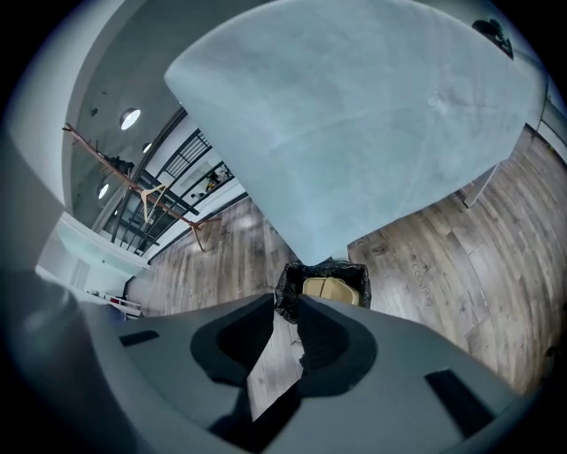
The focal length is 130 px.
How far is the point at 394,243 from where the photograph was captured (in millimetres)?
565

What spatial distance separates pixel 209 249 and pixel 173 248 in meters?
1.07

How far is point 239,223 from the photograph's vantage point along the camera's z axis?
3.883 feet

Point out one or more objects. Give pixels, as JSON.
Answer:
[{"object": "bin", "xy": [290, 290]}, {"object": "container", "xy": [333, 288]}]

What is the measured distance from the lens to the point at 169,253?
5.513 feet

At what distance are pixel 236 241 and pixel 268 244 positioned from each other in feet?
1.08

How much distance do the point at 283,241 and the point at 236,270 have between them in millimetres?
425

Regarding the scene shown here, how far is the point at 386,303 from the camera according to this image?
46.5 centimetres

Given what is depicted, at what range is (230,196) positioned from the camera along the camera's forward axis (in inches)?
53.41

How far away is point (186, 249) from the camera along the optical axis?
1447mm

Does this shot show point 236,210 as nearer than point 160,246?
Yes

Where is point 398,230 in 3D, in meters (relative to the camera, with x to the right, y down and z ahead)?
(0.587, 0.008, 0.581)

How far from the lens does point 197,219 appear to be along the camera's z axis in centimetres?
151.7

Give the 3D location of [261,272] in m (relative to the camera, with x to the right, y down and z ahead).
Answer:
(-0.155, 0.281, 0.841)

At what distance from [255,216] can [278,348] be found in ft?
3.10

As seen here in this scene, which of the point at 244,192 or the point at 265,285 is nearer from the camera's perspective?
the point at 265,285

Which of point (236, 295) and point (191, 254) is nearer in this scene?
point (236, 295)

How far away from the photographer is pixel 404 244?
53.8cm
